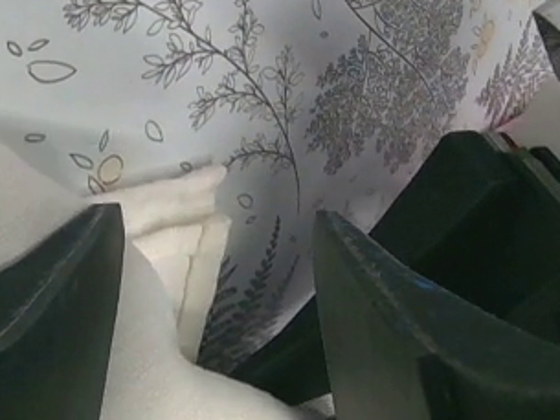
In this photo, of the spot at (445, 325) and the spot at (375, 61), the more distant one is the spot at (375, 61).
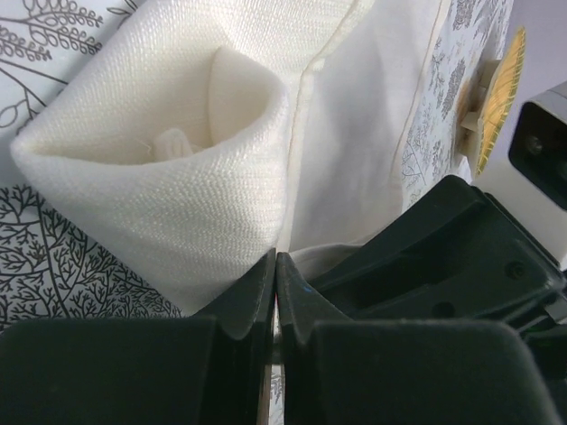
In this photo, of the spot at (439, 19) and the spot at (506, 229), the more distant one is the spot at (439, 19).
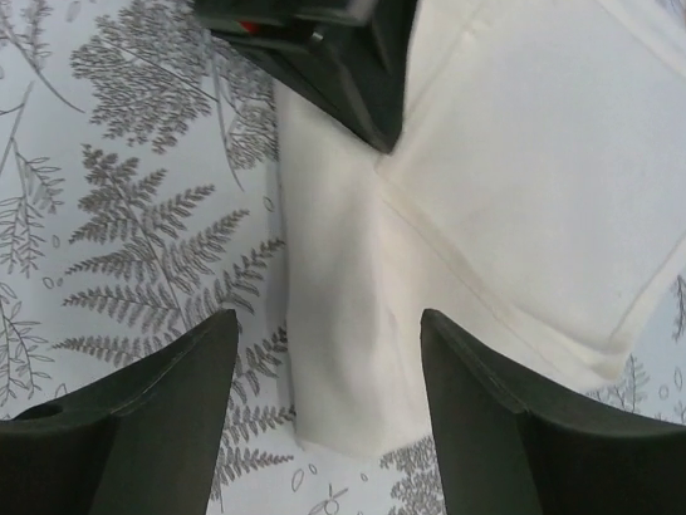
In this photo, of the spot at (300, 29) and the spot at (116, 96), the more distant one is the spot at (116, 96).
